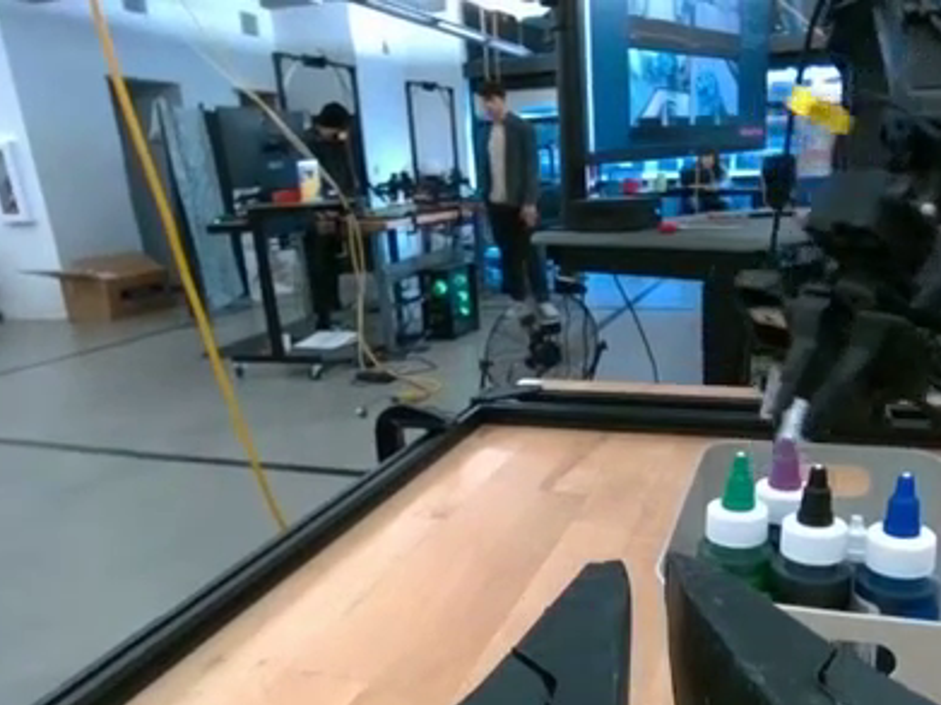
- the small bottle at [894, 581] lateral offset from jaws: 4.9 inches to the right
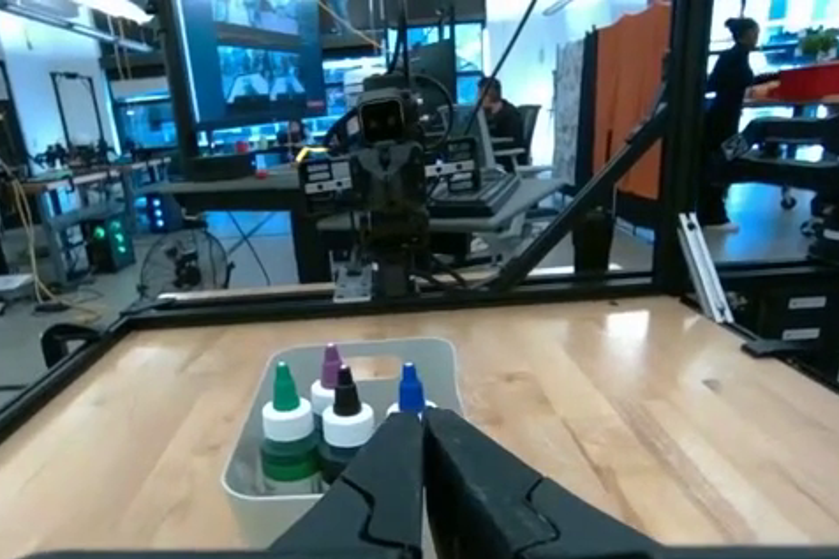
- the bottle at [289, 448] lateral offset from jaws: 2.0 inches to the left
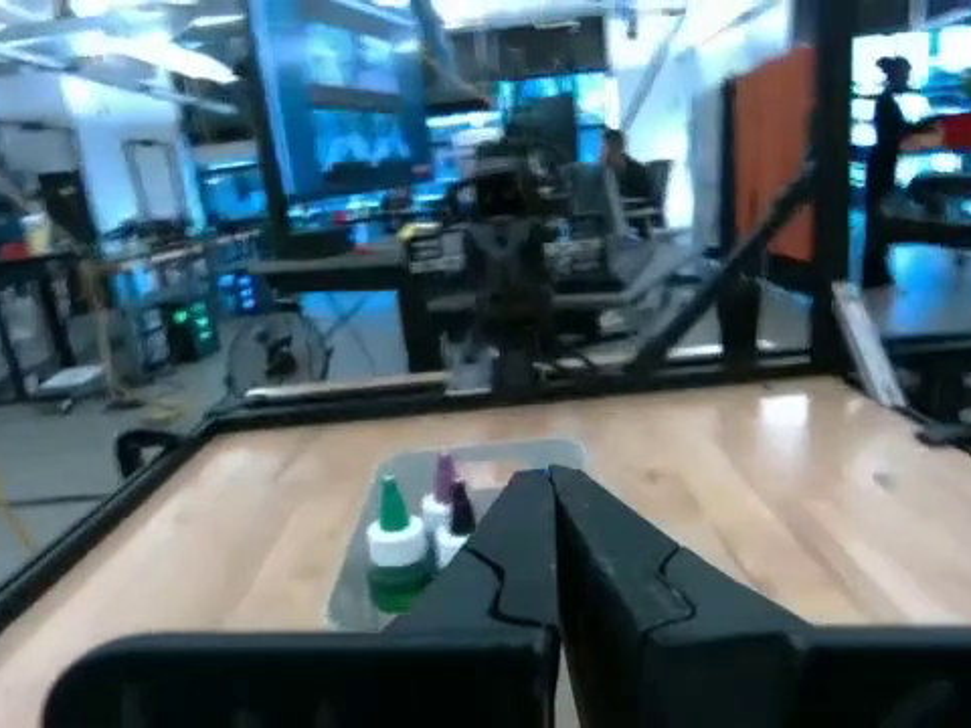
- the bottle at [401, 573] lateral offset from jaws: 1.9 inches to the left
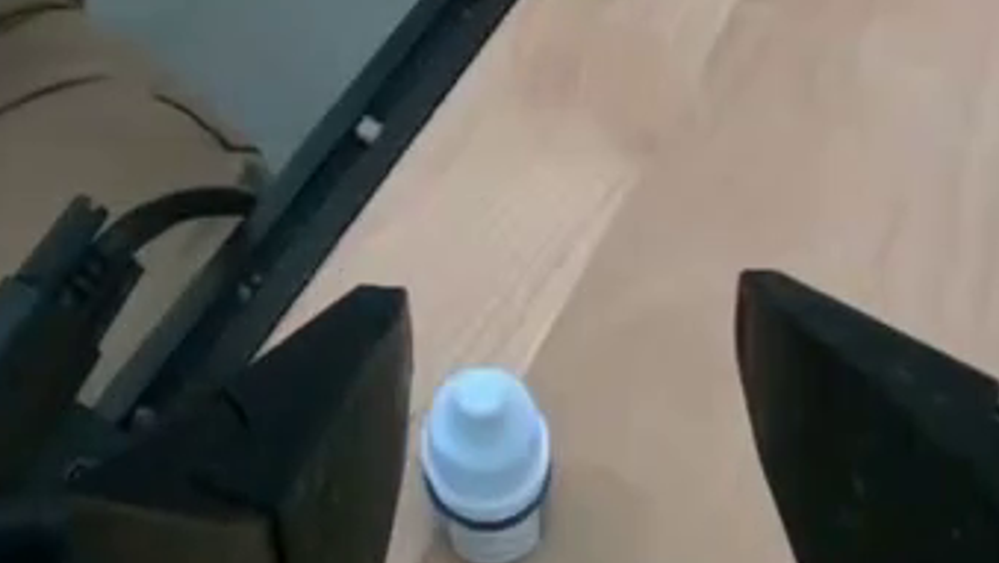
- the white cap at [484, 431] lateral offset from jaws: 0.4 inches to the left
